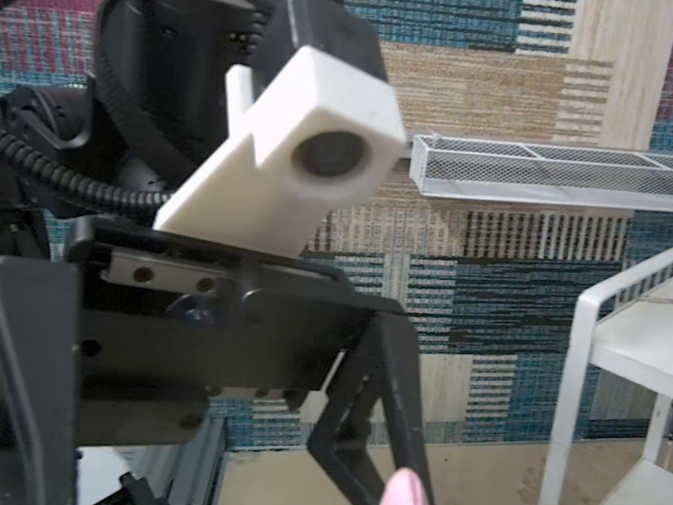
Input: distance the surface at <463, 299> and the surface at <22, 435>
[A] 0.66 m [B] 0.39 m [C] 0.22 m
Output: A
Input: Roughly how much farther back than the surface at <22, 435> is the surface at <564, 252>?
[A] 0.92 m [B] 0.60 m [C] 0.39 m [D] 0.25 m
Output: B
Input: Depth ordering question: the surface at <202, 147> in front of the surface at <626, 235> relative to the camera?
[A] No [B] Yes
Output: B
